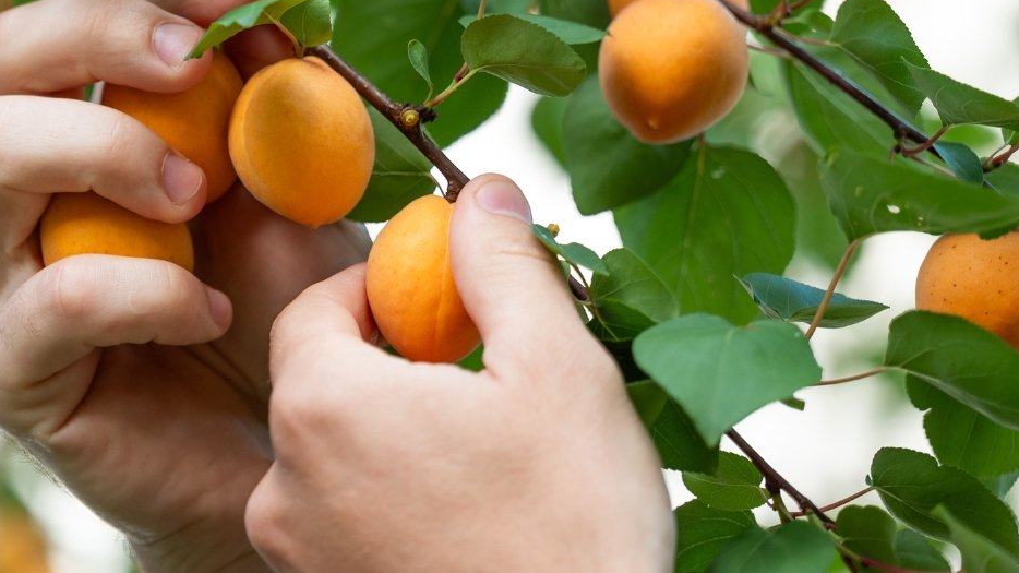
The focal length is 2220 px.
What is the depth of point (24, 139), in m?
0.69
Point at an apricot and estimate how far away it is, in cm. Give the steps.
Location: (302, 142)
Opposite edges: (275, 63), (328, 221)
Apparent size = sqrt((328 - 275)^2 + (221 - 63)^2) = 167 px
Real size ≈ 4.8 cm
Distance from the camera = focal length * real size / apparent size = 2220 * 4.8 / 167 = 63.8 cm
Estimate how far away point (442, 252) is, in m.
0.63
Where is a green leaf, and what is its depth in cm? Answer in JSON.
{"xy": [915, 198], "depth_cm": 58.1}
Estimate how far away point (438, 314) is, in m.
0.63
